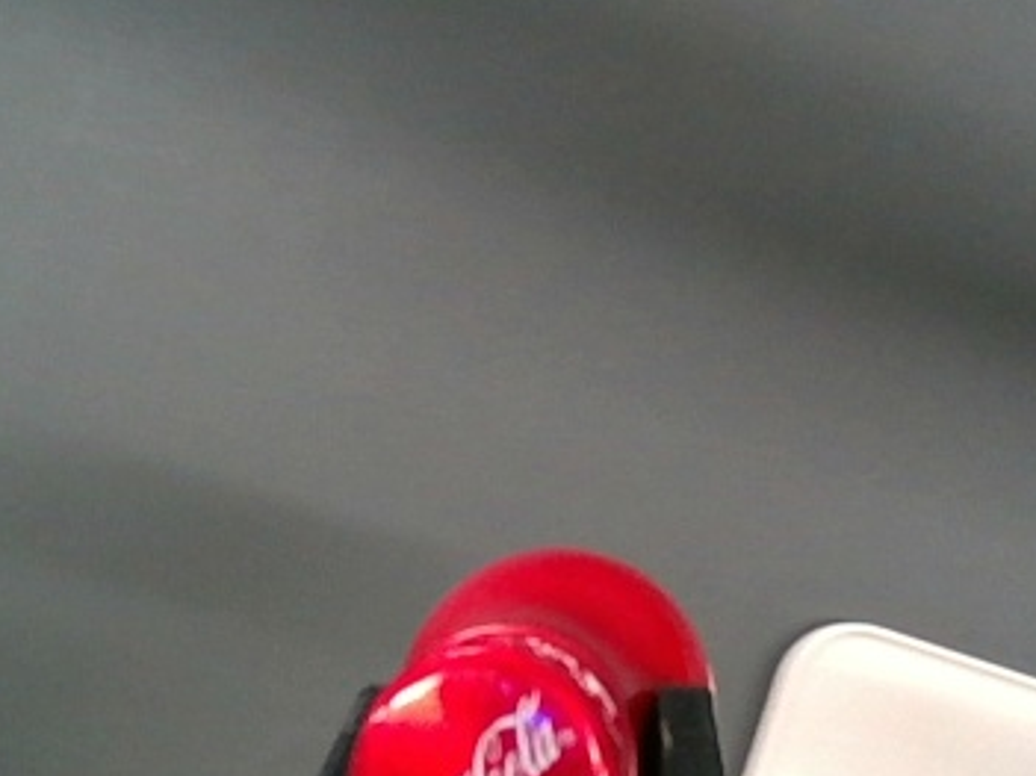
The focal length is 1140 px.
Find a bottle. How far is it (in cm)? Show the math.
Pixel: (497, 753)
Edges: (380, 693), (637, 772)
Span in the image = sqrt((637 - 380)**2 + (772 - 693)**2) = 269 px
True span ~ 2.8 cm
Depth = focal length * true span / span in the image = 1140 * 2.8 / 269 = 11.9 cm
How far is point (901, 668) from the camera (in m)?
0.521
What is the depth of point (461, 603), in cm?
15.8
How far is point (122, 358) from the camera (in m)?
0.532
